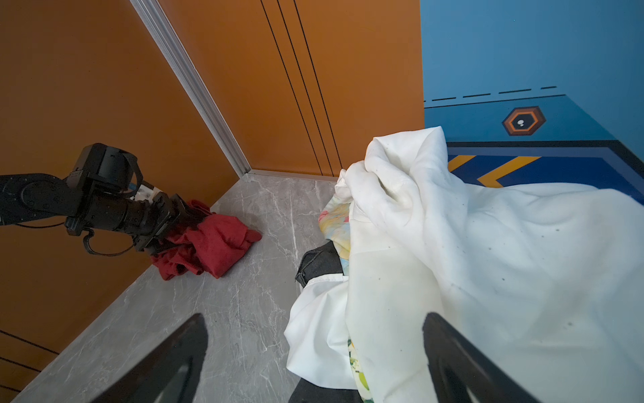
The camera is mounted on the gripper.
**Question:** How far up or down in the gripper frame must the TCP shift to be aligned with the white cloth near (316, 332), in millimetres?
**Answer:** down: 155 mm

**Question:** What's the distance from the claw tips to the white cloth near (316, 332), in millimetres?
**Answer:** approx 185 mm

